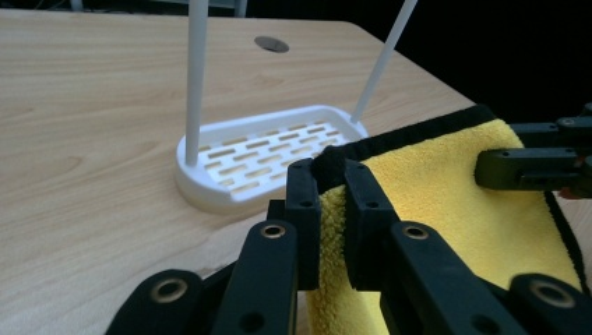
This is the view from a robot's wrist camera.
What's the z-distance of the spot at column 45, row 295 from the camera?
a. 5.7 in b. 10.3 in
a
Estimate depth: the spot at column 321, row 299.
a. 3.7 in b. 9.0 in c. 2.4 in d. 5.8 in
a
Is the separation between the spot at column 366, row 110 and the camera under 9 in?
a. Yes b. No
b
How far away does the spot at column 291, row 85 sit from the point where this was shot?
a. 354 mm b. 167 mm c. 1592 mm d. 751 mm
a
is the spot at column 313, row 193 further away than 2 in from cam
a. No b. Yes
b
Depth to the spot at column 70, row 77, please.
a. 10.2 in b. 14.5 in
a
